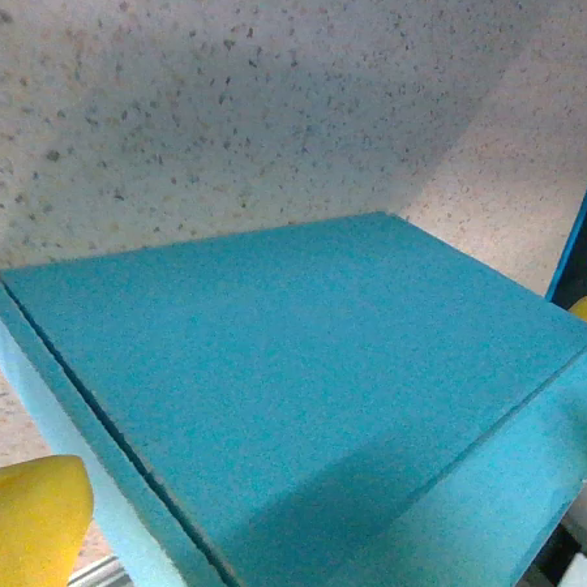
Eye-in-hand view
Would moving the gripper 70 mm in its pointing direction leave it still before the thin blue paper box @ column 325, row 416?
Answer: No.
